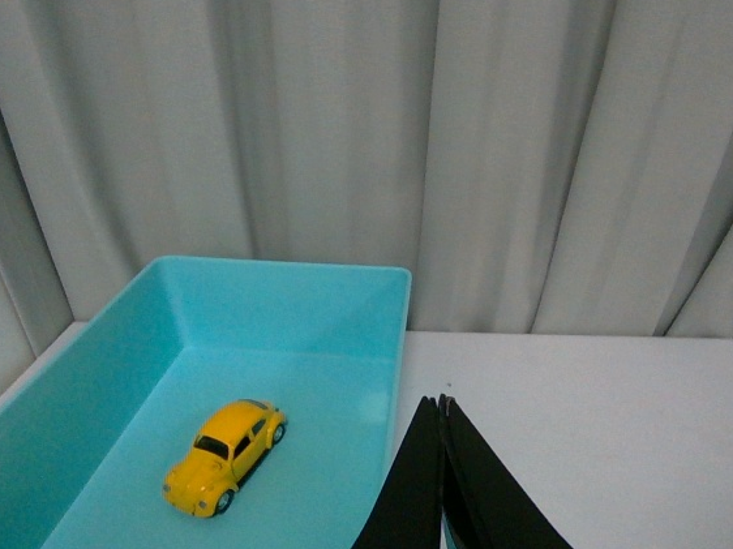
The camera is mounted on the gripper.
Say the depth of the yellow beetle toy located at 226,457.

Approximately 0.370 metres.

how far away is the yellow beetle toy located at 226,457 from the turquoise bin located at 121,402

It comes to 0.126 metres.

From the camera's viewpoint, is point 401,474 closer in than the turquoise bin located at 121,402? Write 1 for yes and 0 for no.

1

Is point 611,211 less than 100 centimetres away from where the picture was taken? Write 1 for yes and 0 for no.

1

